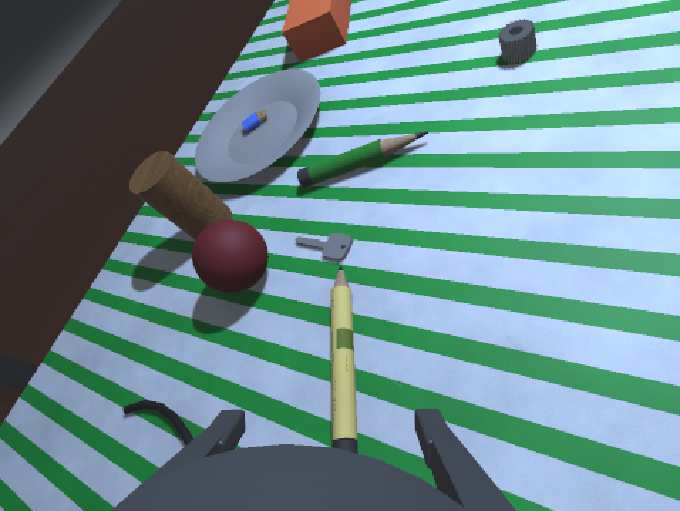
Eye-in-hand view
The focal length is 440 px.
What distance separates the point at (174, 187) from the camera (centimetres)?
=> Around 36.0 centimetres.
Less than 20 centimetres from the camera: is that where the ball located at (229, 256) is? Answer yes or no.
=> no
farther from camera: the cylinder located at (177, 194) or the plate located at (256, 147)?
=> The farther one is the plate.
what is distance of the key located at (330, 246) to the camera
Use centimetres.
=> Somewhere near 33.4 centimetres.
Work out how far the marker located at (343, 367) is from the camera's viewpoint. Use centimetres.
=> About 26.6 centimetres.
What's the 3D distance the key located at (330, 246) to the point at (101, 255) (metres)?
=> Looks like 2.178 metres.
